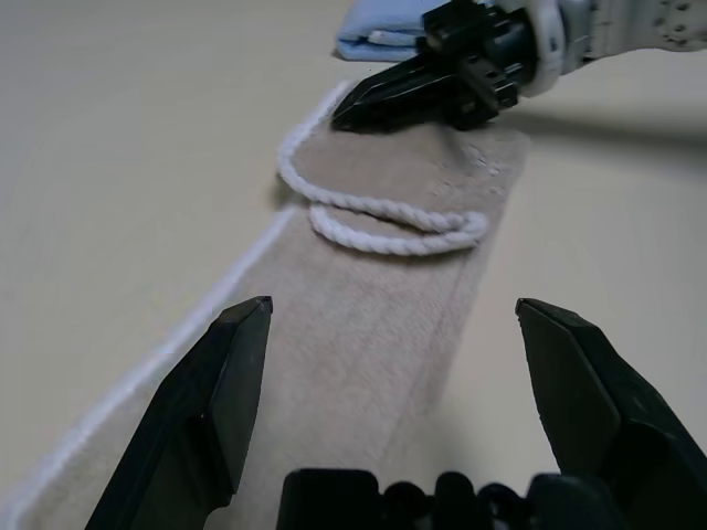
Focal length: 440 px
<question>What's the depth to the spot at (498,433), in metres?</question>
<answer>0.179</answer>
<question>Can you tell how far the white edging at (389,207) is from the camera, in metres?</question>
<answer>0.242</answer>
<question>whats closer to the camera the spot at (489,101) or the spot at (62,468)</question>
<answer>spot at (62,468)</answer>
